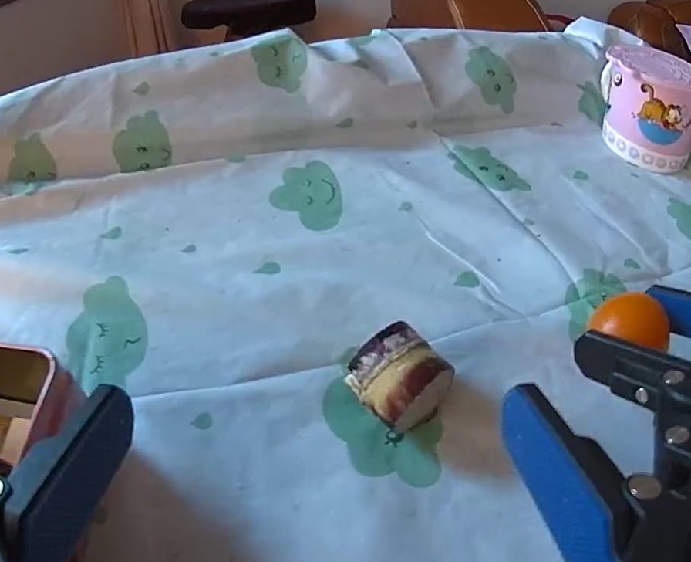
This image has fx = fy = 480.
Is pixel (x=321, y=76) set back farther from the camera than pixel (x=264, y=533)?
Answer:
Yes
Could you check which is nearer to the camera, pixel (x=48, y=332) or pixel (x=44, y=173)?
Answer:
Pixel (x=48, y=332)
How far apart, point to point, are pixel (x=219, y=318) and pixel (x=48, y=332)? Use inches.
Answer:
3.5 inches
